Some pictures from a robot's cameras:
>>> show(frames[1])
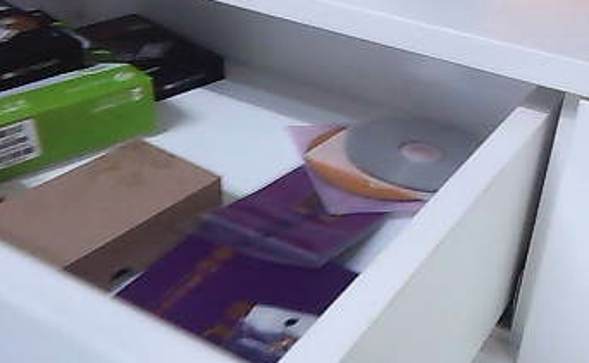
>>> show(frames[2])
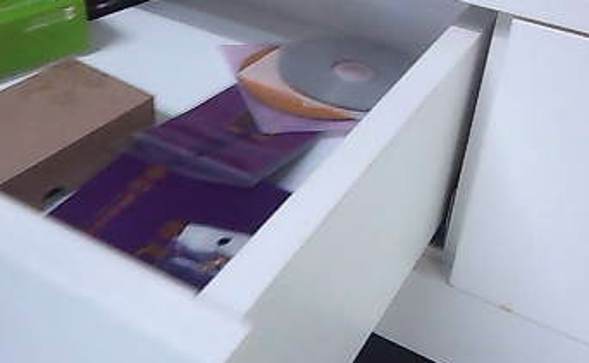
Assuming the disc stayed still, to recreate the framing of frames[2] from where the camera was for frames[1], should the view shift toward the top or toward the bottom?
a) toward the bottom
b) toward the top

a)

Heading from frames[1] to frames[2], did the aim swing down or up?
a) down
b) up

a)

